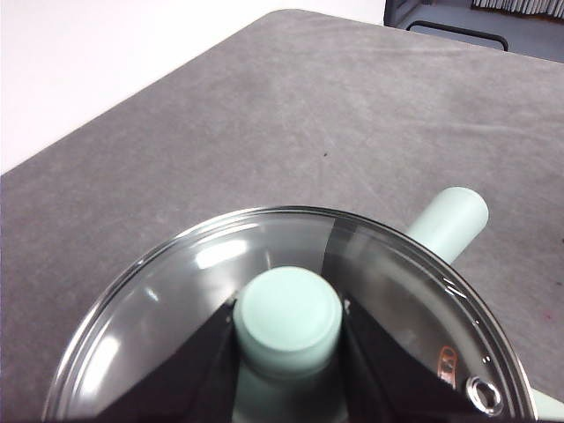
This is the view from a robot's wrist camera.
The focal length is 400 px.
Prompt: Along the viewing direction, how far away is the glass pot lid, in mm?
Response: 163 mm, roughly.

